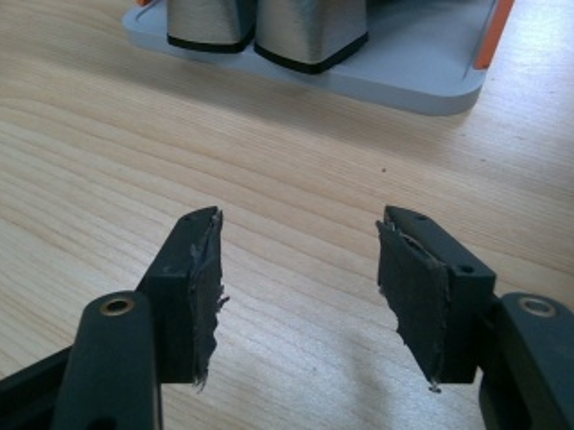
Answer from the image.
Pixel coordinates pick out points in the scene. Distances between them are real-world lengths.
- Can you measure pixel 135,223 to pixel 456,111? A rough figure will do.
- 0.17 m
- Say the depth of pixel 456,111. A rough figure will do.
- 0.20 m
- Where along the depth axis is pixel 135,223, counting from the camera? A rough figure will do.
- 0.17 m
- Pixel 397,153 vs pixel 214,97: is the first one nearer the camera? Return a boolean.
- true
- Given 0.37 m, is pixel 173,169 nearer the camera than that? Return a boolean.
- true
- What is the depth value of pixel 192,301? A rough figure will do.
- 0.07 m
